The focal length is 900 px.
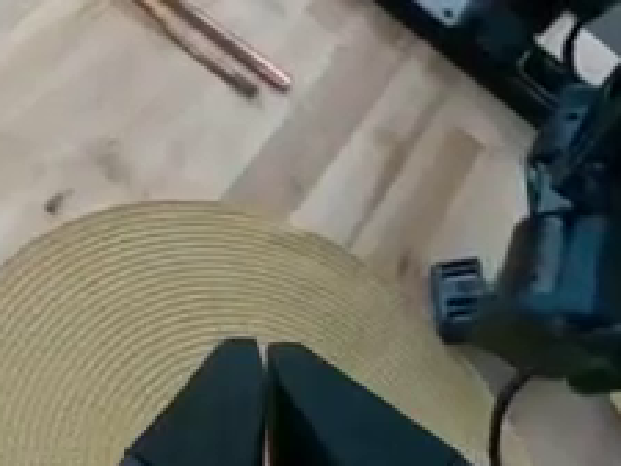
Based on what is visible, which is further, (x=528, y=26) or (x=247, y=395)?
(x=528, y=26)

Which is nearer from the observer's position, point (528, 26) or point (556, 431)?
point (556, 431)

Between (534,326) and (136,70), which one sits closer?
(534,326)

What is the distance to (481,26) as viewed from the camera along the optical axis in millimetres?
753

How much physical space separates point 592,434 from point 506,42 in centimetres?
31.5

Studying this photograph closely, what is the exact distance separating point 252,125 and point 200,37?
7.8 centimetres

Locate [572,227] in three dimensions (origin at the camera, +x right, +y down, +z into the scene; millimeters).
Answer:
(125, -3, 462)

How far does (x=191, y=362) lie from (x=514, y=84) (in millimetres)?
409

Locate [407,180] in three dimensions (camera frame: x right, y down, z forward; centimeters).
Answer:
(6.7, -3.8, 66.9)

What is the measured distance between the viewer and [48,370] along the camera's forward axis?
1.478ft

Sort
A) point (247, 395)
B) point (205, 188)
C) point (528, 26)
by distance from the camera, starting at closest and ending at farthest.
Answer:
point (247, 395)
point (205, 188)
point (528, 26)

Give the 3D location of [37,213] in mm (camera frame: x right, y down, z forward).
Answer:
(-157, -11, 495)

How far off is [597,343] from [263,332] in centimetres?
18.0

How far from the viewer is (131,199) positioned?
0.534 meters

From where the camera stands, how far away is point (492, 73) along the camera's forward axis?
0.770 metres

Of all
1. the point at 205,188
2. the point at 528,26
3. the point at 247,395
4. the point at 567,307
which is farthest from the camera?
the point at 528,26

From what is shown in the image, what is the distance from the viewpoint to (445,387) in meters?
0.579

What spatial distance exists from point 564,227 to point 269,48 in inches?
11.36

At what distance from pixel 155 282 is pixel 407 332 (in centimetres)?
17.0

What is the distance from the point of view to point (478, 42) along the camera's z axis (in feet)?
2.488

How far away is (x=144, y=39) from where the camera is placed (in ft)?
2.000

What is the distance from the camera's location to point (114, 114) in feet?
1.842

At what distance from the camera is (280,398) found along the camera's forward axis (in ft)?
0.297
